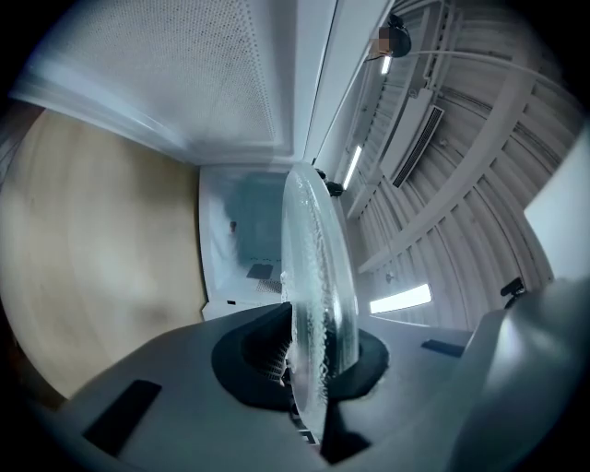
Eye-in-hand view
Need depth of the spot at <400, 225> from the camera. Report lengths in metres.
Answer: 2.22 metres
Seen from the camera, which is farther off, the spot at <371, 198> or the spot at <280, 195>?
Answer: the spot at <371, 198>
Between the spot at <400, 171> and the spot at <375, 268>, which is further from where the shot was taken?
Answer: the spot at <375, 268>
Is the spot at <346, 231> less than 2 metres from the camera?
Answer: no
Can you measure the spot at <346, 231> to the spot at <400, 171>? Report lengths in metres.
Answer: 2.16 metres
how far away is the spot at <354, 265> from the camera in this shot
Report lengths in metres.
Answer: 3.21 metres
